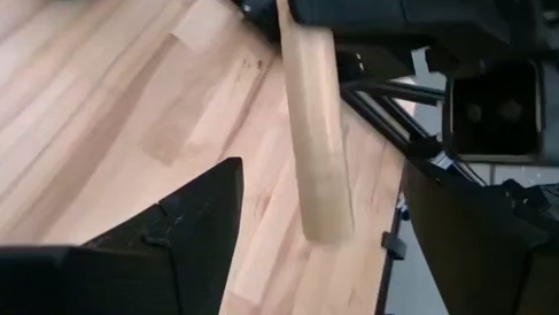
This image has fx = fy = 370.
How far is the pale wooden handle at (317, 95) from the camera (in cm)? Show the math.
True span: about 1.6 cm
Opposite edges: (288, 99), (339, 93)
Span in pixels = sqrt((339 - 288)^2 + (99 - 93)^2) = 51 px
Distance from the camera = focal length * true span / span in pixels = 370 * 1.6 / 51 = 11.6 cm
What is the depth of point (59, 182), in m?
0.361
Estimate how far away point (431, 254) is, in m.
0.090
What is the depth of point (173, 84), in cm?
46.8
